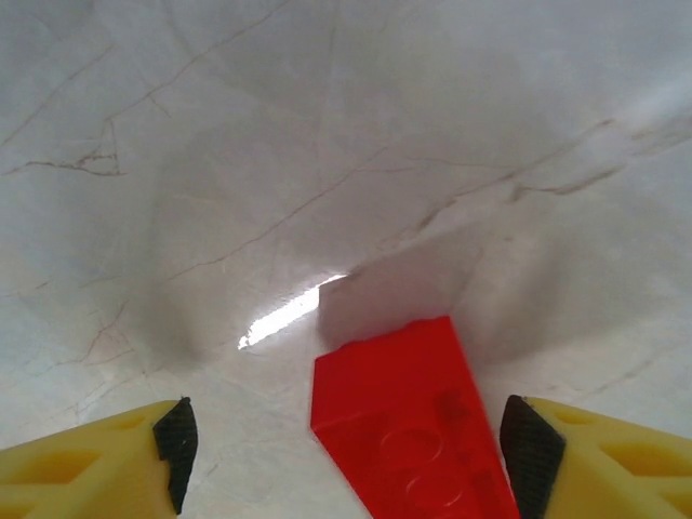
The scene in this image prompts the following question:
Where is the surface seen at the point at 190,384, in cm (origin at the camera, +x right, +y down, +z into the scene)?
(-3.7, 3.1, 10.5)

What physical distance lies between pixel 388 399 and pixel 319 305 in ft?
0.08

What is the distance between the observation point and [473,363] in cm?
10.2

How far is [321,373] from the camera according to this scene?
91 millimetres

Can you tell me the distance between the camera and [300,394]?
0.351ft

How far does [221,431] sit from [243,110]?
0.08 metres

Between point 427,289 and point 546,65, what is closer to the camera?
point 546,65

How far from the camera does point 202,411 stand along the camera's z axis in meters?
0.11

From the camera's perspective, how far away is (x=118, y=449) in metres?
0.07

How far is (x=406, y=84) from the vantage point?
0.07 metres

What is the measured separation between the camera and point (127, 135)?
0.07m

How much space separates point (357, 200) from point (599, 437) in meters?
0.06

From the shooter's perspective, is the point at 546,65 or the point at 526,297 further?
the point at 526,297

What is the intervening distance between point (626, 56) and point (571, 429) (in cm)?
6.3

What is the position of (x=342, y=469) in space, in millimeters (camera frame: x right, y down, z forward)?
(0, 42, 85)

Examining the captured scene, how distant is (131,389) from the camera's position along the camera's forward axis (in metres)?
0.11
